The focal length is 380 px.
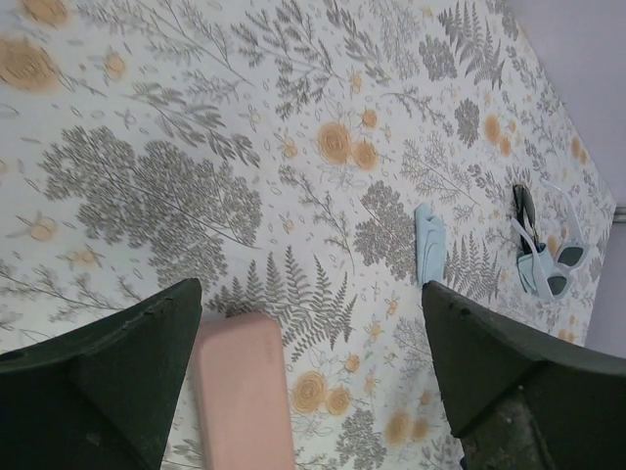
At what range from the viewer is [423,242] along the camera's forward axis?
438 millimetres

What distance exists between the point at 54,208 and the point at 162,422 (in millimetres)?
187

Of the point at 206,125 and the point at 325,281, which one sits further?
the point at 325,281

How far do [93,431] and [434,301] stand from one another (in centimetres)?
10.5

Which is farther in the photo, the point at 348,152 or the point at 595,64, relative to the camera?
the point at 595,64

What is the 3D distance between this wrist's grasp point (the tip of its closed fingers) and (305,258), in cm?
20.2

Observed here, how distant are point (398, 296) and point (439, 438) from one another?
0.210 metres

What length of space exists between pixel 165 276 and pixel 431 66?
14.97 inches

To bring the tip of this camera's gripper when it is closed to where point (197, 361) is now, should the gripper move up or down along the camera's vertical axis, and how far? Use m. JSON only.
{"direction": "down", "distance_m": 0.065}

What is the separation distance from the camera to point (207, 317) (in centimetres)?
29.8

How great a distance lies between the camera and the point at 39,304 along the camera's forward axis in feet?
0.769

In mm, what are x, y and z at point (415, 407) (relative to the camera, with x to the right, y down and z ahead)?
(120, 202, 453)

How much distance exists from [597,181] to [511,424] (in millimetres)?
890

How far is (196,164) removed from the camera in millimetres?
289

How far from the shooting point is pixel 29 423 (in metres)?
0.061

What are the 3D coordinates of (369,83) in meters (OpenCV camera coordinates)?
(0.056, -0.159, 0.390)

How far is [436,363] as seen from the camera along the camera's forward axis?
0.429ft

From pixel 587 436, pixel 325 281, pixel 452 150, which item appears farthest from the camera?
pixel 452 150

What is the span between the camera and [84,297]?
0.248 meters

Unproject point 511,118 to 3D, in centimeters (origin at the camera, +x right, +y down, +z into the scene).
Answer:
(29.1, -17.7, 56.0)

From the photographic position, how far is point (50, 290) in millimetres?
237

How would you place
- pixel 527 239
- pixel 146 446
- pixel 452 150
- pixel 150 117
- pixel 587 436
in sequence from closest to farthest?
1. pixel 587 436
2. pixel 146 446
3. pixel 150 117
4. pixel 452 150
5. pixel 527 239

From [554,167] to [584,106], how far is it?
0.401 feet

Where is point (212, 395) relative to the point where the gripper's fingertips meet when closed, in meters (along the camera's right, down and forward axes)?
(-0.070, 0.092, 0.120)

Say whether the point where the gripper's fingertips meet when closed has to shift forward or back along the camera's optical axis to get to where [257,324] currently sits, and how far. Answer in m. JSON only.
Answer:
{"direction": "forward", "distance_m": 0.142}

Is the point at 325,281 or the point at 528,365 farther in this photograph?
the point at 325,281

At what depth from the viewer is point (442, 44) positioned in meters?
0.459
